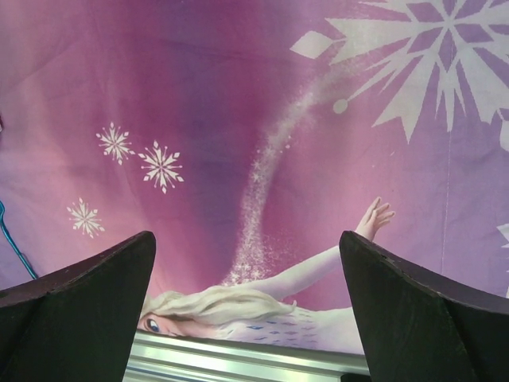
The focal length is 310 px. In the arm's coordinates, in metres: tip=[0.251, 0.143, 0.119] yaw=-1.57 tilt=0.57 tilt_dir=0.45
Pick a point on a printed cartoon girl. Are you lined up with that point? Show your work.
Printed cartoon girl: at (246, 312)
Where the gripper would land: (284, 174)
Gap right in the image: about -0.032 m
Gap up in the image: about -0.149 m
Image right, in the arm's axes = (cos(yaw), sin(yaw)) = (cos(-1.57), sin(-1.57)) = (0.001, -1.000)
Image up, in the arm's axes = (-sin(yaw), cos(yaw)) = (1.000, 0.001)
Move = gap right * image right + gap up * image up = -0.032 * (0.001, -1.000) + (-0.149) * (1.000, 0.001) = (-0.149, 0.032) m
New position = tip + move = (0.251, 0.143) + (-0.149, 0.032) = (0.102, 0.175) m
Length of the move = sqrt((-0.149)^2 + 0.032^2) = 0.152 m
Lined up (within 0.02 m)? 0.152 >= 0.02, so no
